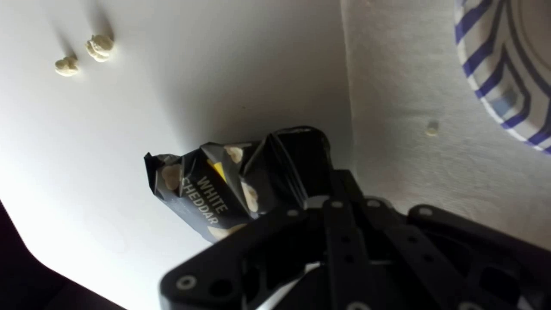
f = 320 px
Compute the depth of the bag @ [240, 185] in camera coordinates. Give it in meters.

0.191 m.

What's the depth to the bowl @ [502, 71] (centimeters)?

12.9 cm.

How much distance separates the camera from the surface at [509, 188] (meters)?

0.180 m.

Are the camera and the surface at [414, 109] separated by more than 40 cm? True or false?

False.

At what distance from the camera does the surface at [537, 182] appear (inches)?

6.8 in.

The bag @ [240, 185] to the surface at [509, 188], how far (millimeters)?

154 mm.

